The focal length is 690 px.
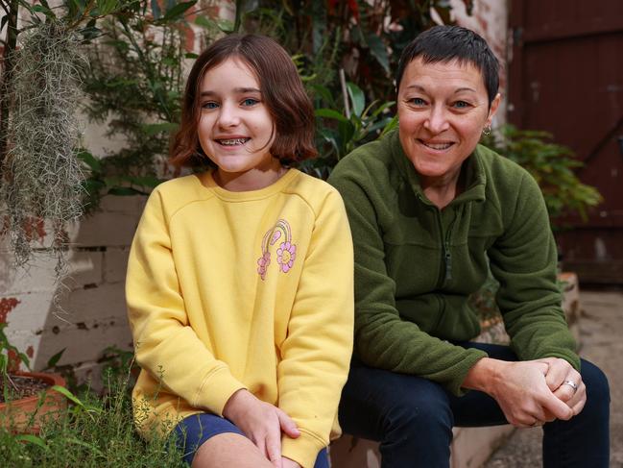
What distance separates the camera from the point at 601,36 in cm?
521

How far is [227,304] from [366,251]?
1.03ft

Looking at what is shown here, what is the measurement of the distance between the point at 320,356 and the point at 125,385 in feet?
1.08

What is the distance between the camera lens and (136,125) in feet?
5.99

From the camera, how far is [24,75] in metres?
1.30

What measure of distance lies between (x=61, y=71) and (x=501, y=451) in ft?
6.13

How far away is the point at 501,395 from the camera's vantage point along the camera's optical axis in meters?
1.29

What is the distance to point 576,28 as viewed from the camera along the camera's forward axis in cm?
525

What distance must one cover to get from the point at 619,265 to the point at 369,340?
452cm

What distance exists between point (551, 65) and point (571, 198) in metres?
1.68

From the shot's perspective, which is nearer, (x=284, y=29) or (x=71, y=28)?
(x=71, y=28)

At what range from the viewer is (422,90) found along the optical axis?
1365 mm

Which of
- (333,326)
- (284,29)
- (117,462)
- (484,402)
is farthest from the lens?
(284,29)

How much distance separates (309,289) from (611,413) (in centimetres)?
192

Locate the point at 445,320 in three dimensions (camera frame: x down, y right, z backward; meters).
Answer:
(0.19, 0.30, -1.54)

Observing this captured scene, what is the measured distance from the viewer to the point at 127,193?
168cm

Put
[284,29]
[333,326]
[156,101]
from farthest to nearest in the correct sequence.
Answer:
[284,29], [156,101], [333,326]

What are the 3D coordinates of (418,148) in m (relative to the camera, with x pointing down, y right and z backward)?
(-0.17, 0.22, -1.41)

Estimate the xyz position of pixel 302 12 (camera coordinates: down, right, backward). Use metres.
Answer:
(-0.73, -0.03, -2.29)

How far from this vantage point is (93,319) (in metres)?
1.81

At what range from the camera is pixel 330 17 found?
2.41 m

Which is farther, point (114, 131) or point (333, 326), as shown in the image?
point (114, 131)

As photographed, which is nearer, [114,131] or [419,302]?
[419,302]
